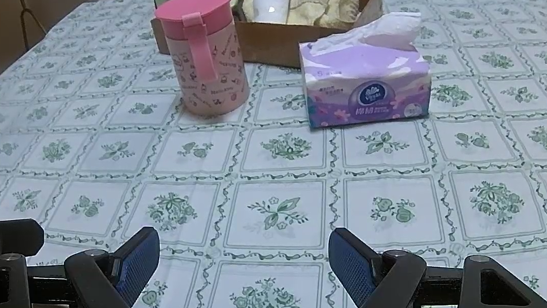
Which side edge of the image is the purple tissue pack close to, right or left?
right
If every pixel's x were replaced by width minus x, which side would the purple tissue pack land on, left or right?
left
